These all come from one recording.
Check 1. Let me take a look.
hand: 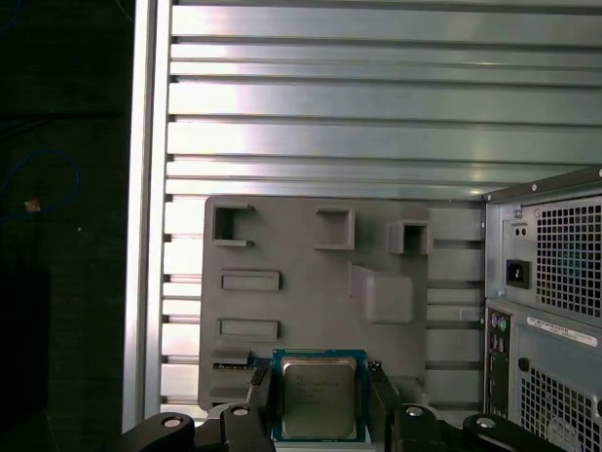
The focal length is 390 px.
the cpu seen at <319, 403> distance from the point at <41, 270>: 136 cm
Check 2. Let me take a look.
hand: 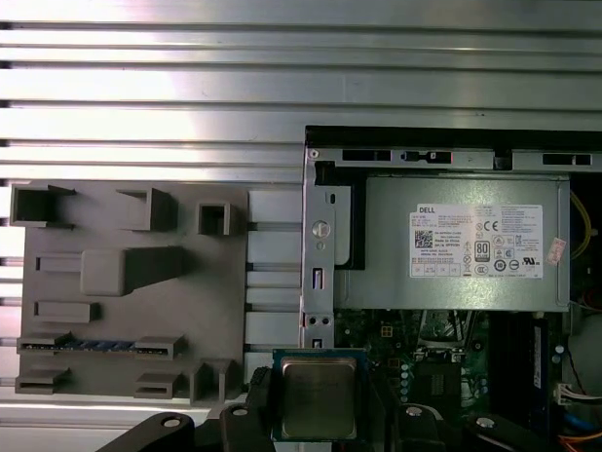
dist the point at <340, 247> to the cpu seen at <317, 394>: 8 cm
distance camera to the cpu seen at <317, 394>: 15 cm
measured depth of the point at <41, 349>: 34 cm
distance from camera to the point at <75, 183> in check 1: 123 cm
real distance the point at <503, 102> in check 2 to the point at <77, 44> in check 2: 44 cm
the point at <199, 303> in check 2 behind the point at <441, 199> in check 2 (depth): 15 cm
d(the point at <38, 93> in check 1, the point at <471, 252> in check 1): 142 cm
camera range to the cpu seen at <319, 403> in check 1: 15 cm
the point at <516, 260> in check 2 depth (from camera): 22 cm
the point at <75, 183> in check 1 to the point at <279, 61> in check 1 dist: 110 cm
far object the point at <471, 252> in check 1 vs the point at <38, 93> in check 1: the point at <38, 93> in check 1
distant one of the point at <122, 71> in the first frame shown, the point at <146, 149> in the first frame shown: the point at <122, 71> in the first frame shown
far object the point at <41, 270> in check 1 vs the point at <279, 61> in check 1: the point at <41, 270> in check 1
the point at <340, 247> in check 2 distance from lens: 21 cm
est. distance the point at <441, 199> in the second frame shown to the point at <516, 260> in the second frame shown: 6 cm
